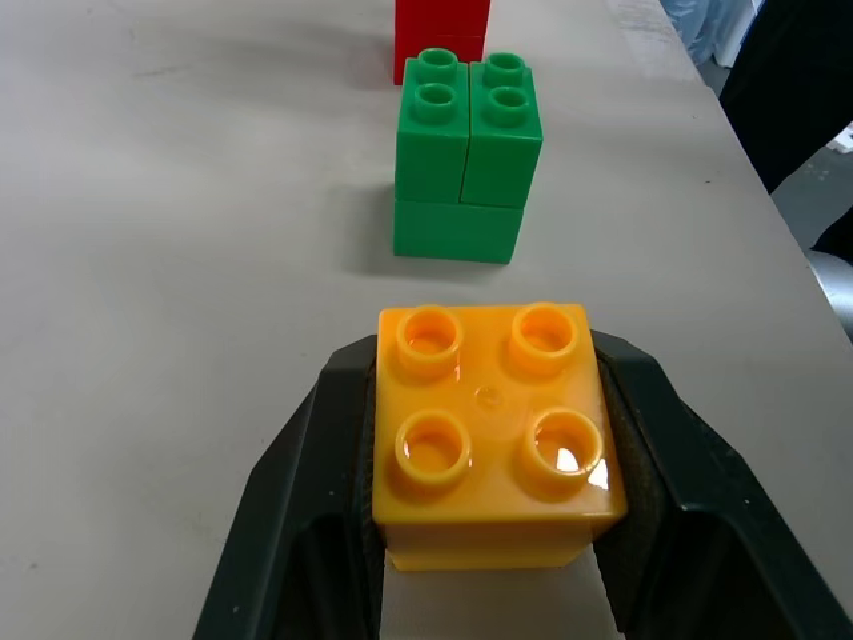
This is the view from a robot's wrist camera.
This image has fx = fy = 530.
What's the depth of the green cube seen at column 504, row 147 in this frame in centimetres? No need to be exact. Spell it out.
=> eleven centimetres
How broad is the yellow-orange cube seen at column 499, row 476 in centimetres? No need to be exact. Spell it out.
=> three centimetres
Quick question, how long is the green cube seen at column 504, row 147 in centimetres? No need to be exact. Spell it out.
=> four centimetres
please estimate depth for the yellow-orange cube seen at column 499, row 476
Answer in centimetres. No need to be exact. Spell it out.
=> seven centimetres
